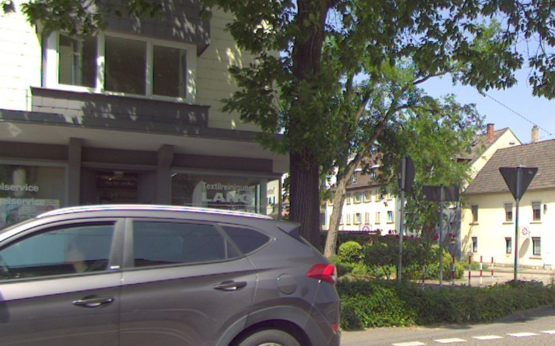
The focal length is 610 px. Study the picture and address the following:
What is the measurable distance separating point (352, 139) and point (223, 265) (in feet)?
81.7

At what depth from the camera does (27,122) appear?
14.1 metres

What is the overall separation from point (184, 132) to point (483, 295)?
7.82m

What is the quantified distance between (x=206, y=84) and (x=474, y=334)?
1084cm

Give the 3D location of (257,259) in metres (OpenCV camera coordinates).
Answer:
(-0.15, 0.68, 4.99)

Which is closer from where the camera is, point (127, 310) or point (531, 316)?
point (127, 310)

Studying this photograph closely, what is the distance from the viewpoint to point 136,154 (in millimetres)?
16390

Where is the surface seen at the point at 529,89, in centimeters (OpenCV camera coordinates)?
(524, -170, 1218)

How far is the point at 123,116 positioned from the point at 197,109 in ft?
6.44

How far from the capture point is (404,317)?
9706 millimetres

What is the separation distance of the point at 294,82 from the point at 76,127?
22.8 ft

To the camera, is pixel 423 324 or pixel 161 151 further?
pixel 161 151

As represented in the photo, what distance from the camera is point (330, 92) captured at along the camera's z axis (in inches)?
383

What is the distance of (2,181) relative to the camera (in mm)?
15309

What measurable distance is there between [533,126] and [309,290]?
57.2m

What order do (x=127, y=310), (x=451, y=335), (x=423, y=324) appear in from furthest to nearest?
(x=423, y=324)
(x=451, y=335)
(x=127, y=310)

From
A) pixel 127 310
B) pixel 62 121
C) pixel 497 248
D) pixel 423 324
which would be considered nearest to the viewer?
pixel 127 310

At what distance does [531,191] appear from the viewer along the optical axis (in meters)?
48.8

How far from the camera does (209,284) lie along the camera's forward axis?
479 centimetres

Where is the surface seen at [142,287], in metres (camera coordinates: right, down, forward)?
(-0.97, 0.81, 4.61)

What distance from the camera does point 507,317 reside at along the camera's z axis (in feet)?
33.4

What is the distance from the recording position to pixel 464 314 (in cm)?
1015

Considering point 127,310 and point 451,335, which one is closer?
point 127,310
